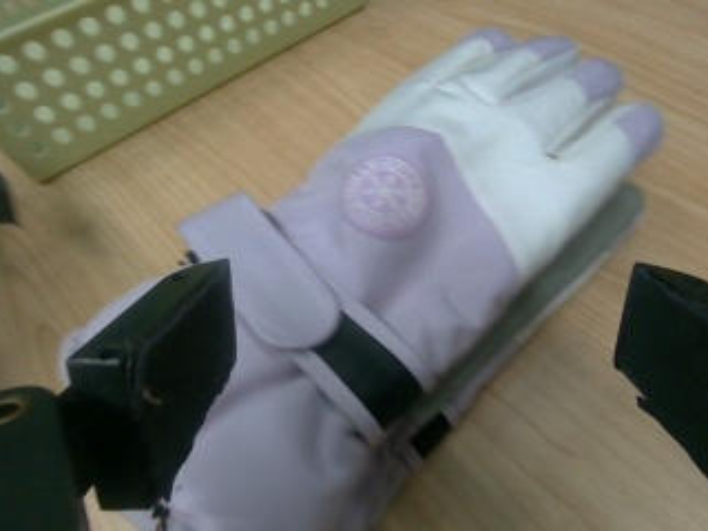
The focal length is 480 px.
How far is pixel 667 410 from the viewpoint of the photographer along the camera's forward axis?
3.09 inches

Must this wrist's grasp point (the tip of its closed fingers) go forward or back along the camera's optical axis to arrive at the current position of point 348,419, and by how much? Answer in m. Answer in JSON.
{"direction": "forward", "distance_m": 0.025}

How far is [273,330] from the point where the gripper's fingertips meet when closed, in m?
0.045

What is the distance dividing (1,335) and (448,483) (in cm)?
21.8

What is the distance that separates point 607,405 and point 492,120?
11.9cm

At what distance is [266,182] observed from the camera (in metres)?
0.276

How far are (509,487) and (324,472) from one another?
79 mm

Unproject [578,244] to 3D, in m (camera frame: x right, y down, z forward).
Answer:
(0.096, -0.009, 0.201)

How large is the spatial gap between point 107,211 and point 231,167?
73 mm

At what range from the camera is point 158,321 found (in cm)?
7.2

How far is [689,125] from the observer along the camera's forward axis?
0.863ft

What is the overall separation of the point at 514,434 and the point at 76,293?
0.217 metres

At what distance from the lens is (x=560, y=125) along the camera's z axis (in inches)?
6.79

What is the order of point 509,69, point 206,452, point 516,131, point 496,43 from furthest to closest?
point 496,43 → point 509,69 → point 516,131 → point 206,452

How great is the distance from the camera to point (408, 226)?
153 millimetres

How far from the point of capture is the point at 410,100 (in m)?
0.188

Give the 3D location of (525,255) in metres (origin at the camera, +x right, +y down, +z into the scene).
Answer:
(0.055, -0.003, 0.151)

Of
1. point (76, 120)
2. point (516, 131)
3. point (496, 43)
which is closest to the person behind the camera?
point (516, 131)

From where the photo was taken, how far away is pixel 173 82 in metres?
0.309

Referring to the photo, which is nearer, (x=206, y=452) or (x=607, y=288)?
(x=206, y=452)

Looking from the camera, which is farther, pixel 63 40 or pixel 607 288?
pixel 63 40

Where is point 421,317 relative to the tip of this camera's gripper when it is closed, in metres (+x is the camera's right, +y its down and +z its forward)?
(0.006, 0.009, 0.032)

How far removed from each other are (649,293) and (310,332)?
0.084 m

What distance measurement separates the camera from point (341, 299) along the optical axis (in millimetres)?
142

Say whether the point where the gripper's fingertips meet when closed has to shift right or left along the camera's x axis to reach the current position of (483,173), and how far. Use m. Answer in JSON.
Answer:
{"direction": "right", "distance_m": 0.030}

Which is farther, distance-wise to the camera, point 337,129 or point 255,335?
point 337,129

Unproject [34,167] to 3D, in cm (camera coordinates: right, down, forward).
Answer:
(-18.4, -5.7, 28.6)
